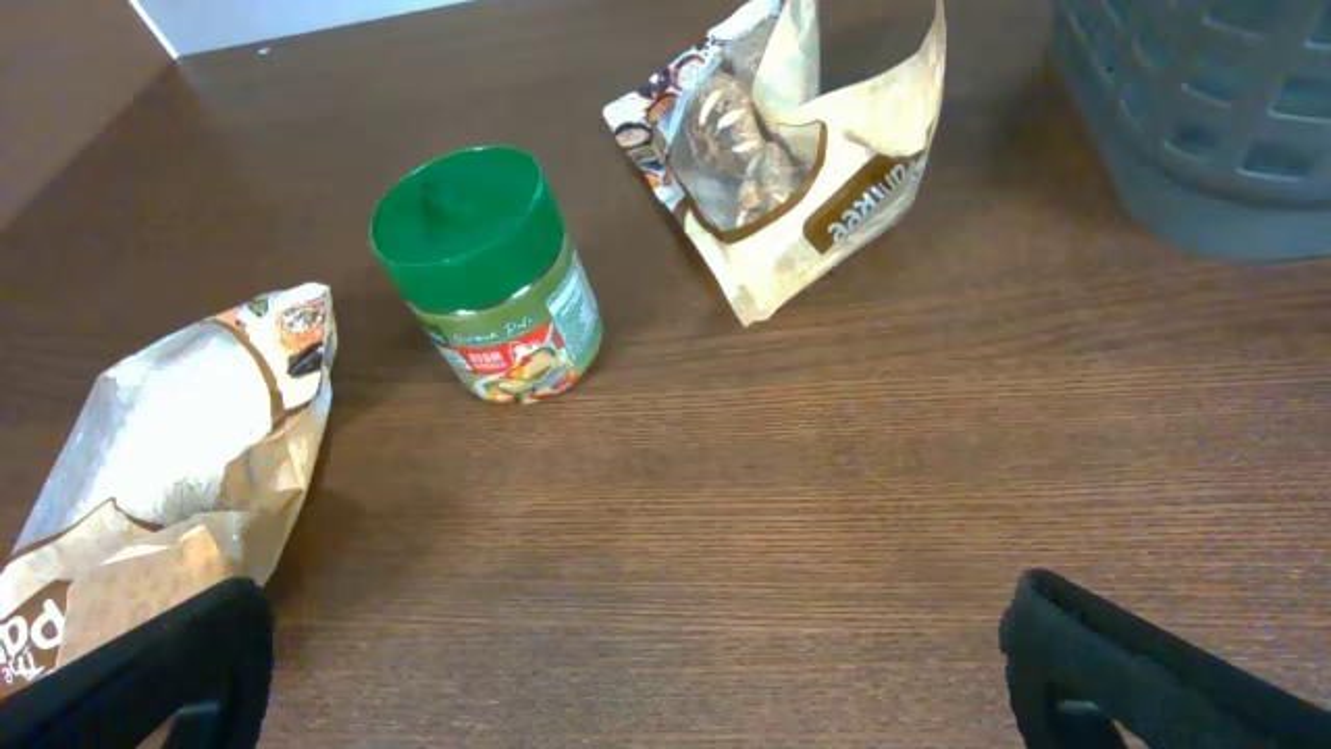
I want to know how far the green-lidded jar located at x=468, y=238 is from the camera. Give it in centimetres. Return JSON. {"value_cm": 22.8}
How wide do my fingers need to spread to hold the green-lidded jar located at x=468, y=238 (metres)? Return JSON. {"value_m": 0.062}
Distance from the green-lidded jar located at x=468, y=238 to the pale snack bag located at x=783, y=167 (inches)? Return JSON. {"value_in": 5.6}
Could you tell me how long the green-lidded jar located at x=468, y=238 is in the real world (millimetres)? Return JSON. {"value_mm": 100}
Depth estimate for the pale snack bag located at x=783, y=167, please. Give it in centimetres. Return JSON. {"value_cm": 29.4}
